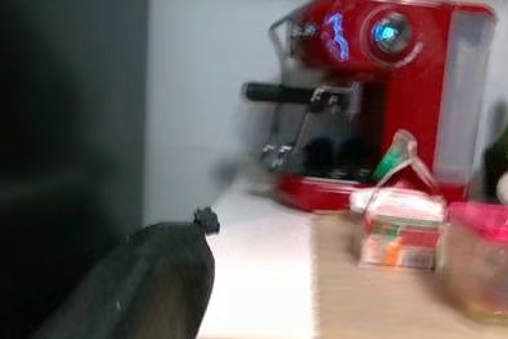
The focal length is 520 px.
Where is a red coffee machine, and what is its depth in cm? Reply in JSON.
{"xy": [397, 63], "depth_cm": 64.0}
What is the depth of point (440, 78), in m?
0.654
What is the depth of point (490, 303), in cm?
34.9
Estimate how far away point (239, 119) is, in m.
0.874
